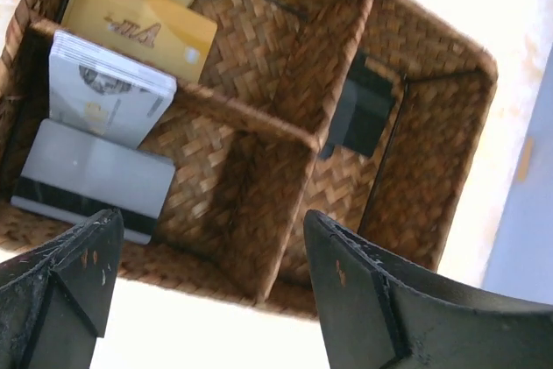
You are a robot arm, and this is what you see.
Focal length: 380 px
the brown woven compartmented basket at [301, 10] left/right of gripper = right
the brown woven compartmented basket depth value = 269 millimeters
